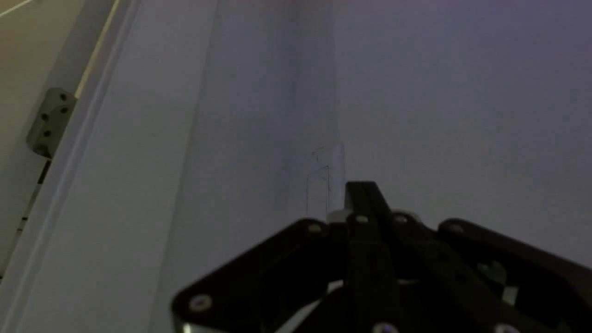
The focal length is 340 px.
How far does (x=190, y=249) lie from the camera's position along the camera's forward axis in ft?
1.034

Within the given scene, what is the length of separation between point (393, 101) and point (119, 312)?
30.1 cm

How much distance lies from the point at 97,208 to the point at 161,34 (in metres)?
0.198

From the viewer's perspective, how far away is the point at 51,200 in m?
0.255

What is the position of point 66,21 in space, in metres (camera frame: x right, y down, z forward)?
(-0.308, -0.193, 0.451)

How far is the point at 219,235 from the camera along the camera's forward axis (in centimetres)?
34.0

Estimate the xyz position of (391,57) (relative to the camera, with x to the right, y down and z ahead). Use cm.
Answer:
(9.9, -11.8, 36.4)

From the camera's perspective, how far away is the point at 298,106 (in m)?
0.464

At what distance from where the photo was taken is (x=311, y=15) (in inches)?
20.66

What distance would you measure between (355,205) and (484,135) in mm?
172

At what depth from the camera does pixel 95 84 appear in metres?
0.307

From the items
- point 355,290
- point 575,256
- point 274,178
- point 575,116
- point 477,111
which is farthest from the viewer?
point 274,178

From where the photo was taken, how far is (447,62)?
0.308 m

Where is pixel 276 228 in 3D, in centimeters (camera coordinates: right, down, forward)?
(-2.5, 7.0, 39.0)

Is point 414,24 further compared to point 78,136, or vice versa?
point 414,24

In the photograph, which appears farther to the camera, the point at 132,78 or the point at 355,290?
the point at 132,78

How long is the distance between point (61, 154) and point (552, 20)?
396 millimetres

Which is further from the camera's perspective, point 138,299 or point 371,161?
point 371,161

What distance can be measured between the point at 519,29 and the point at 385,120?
0.128 metres

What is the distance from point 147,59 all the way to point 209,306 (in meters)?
0.322

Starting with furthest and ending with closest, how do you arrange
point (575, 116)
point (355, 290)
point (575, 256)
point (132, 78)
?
point (132, 78), point (575, 116), point (575, 256), point (355, 290)

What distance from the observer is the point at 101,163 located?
281 mm

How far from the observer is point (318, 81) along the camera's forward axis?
0.448m
